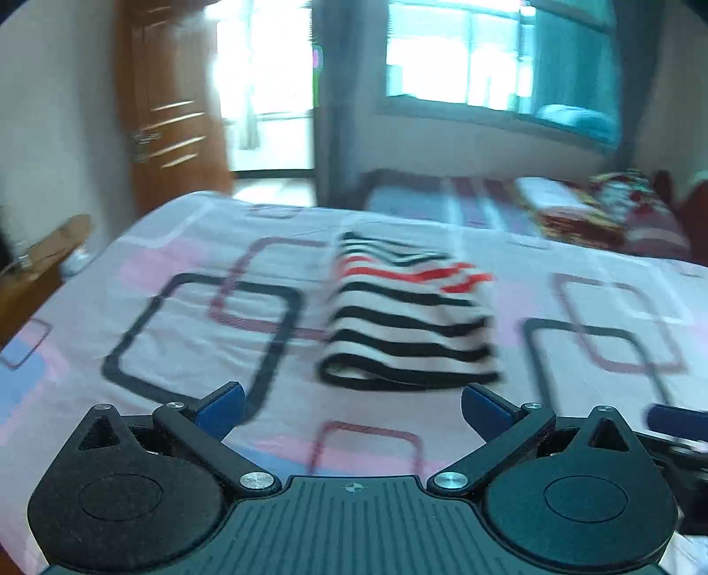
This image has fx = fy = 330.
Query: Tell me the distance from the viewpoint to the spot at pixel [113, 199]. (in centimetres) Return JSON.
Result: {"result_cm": 134.5}
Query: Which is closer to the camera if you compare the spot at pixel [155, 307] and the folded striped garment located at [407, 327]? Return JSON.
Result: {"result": "folded striped garment located at [407, 327]"}
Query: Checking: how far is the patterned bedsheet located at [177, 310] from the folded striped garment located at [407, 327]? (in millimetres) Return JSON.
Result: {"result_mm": 332}
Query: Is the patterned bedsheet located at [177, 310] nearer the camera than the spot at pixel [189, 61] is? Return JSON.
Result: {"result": true}
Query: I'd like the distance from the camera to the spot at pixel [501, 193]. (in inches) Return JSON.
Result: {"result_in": 68.9}
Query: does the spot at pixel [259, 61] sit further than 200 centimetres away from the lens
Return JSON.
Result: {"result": true}
